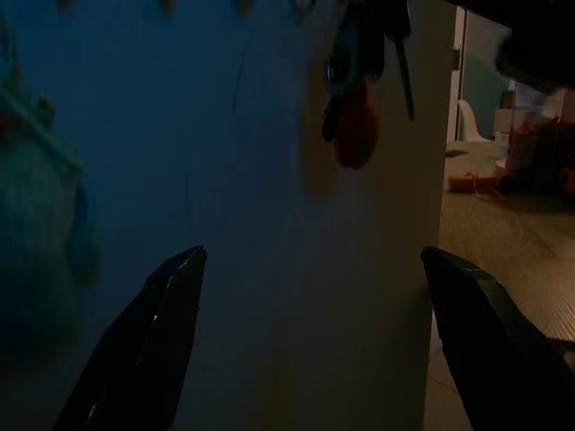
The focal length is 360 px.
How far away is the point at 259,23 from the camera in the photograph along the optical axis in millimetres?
196

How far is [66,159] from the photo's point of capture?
0.134 m

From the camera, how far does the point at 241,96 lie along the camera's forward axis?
0.648ft

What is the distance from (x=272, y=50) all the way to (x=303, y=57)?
0.078 feet

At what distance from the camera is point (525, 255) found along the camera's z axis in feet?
1.506

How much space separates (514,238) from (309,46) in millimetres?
452

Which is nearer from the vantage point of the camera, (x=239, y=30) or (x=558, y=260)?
(x=239, y=30)

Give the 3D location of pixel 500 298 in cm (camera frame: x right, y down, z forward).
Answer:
(4.6, 1.7, 7.6)

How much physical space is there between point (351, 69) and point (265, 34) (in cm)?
5.4

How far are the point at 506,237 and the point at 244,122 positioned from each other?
475 millimetres

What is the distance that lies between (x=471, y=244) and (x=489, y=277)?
47.0 cm

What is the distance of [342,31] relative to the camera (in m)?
0.184

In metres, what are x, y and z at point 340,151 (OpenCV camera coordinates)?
(0.032, -0.039, 0.215)

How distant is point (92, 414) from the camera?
61 mm

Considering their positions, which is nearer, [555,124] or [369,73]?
[369,73]

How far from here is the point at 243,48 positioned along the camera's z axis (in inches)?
7.59

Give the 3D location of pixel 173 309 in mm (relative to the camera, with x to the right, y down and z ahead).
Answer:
(-26, 21, 84)

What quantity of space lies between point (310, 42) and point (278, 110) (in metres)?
0.048

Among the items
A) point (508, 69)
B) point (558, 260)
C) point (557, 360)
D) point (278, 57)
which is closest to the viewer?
point (557, 360)

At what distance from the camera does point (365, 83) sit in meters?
0.190

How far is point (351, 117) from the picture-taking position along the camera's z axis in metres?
0.199

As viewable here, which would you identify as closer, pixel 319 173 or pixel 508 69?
pixel 508 69

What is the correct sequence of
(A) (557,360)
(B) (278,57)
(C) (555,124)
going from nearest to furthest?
(A) (557,360)
(B) (278,57)
(C) (555,124)
